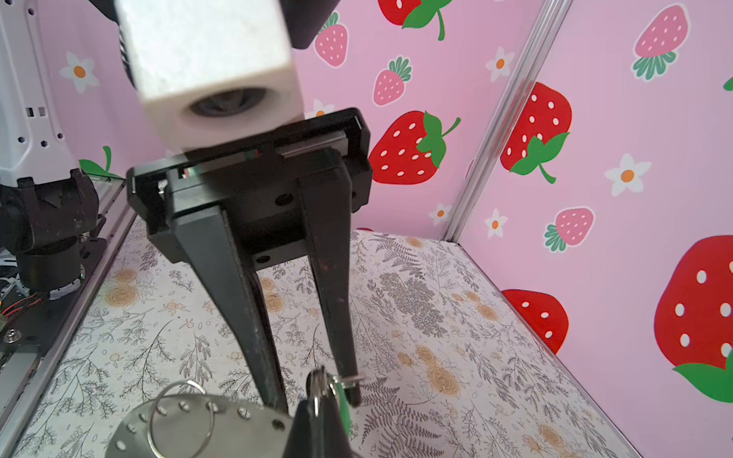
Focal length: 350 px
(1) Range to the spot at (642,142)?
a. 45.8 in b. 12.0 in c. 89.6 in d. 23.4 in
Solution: d.
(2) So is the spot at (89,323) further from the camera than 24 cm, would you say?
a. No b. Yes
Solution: b.
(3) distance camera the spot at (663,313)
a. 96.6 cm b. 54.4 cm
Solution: b.
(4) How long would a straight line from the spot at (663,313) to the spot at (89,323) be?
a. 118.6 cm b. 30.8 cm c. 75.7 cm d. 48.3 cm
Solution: c.
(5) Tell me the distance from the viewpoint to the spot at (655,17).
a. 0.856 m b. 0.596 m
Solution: b.
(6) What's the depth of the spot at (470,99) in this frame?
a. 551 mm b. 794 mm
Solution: b.
